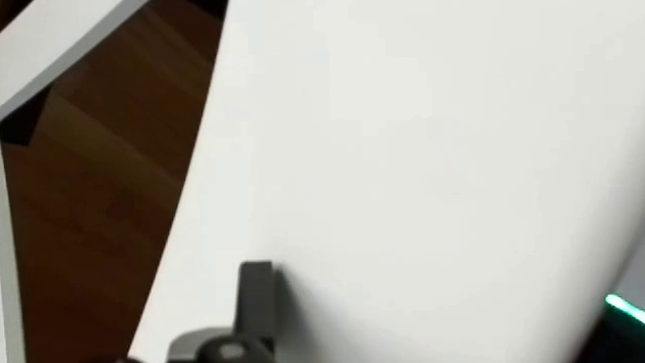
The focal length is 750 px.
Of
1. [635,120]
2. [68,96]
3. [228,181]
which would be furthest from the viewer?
[68,96]

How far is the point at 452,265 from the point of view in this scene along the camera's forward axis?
0.14 metres

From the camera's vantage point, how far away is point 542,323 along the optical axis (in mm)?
137

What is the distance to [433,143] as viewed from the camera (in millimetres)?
143

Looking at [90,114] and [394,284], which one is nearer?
[394,284]

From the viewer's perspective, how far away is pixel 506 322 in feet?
0.46

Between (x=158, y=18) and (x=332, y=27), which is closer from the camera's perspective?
(x=332, y=27)

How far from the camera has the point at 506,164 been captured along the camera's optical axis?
135 mm

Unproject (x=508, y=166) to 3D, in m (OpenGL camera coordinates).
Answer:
(0.033, 0.003, -0.135)

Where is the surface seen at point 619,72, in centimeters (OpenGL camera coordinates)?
(4.6, 1.7, -12.2)

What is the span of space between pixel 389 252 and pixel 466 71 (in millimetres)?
39

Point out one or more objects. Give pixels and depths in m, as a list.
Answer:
- top rail [427,149]: 0.144 m

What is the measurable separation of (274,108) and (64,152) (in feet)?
3.24

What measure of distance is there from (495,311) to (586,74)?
0.05 metres

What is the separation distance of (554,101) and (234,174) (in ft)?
0.26

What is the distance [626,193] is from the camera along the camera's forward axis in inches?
4.95

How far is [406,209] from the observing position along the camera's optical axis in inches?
5.84

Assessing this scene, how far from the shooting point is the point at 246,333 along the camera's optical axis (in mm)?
131
